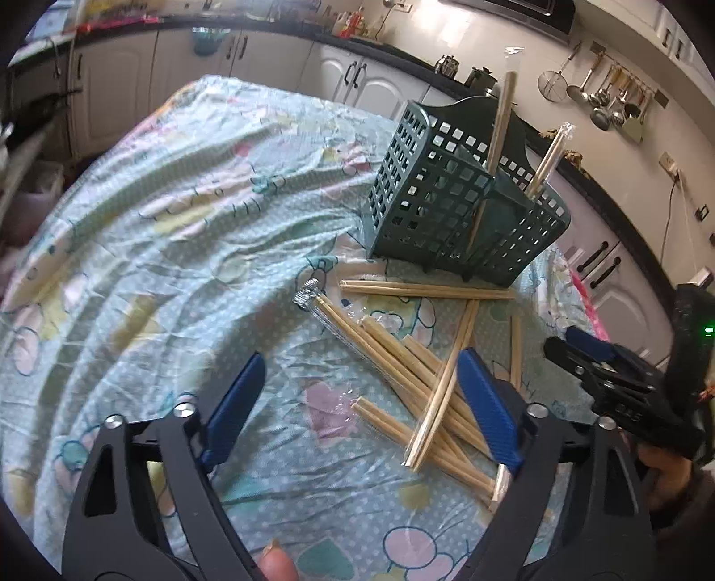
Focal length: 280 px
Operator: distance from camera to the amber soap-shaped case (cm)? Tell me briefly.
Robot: I don't see any amber soap-shaped case in this image.
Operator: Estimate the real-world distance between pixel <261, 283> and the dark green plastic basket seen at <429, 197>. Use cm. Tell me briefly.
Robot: About 13.1cm apart.
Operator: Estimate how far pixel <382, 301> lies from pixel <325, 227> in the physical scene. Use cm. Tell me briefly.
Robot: Straight line: 8.1cm.
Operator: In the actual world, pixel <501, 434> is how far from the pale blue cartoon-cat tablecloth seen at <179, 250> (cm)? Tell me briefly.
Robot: They're about 20.3cm apart.
